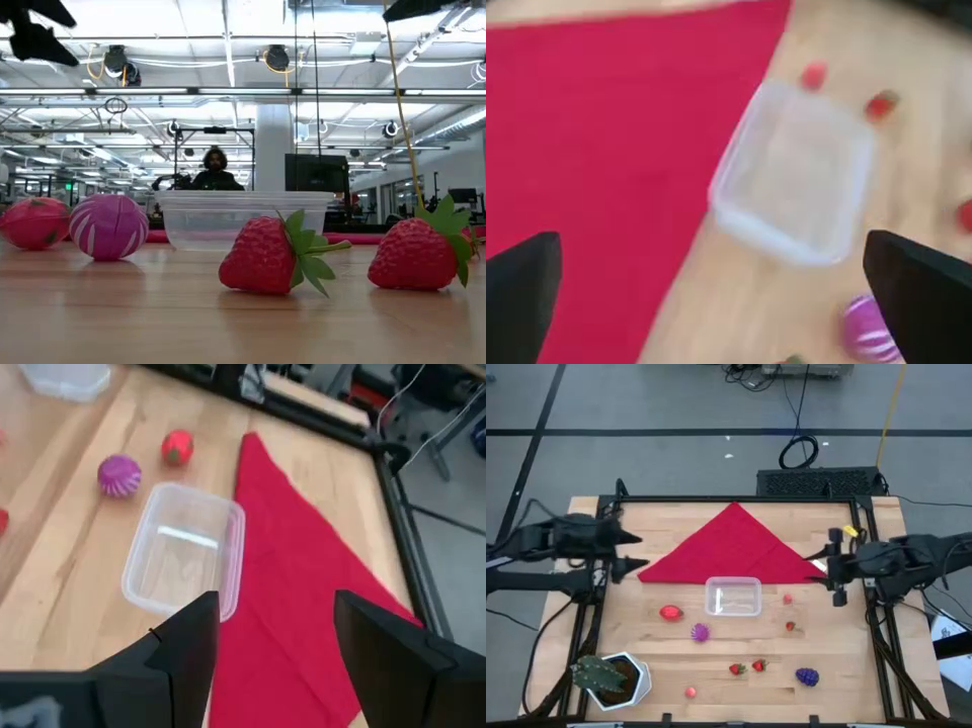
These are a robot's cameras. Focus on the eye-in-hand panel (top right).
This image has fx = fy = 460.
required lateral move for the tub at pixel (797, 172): right
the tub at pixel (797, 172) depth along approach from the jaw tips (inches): 13.2
